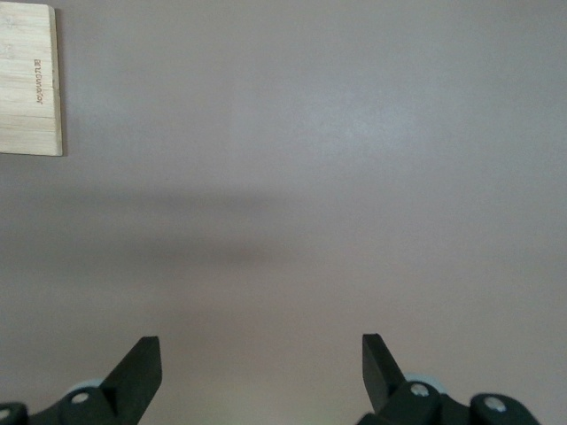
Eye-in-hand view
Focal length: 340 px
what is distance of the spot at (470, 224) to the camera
About 596 mm.
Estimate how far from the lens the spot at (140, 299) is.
The camera is 641 mm from the spot at (140, 299).
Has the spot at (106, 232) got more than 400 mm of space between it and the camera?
yes
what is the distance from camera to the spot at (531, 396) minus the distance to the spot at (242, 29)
95 mm more distance.
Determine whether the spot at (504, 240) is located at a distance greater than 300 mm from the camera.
yes
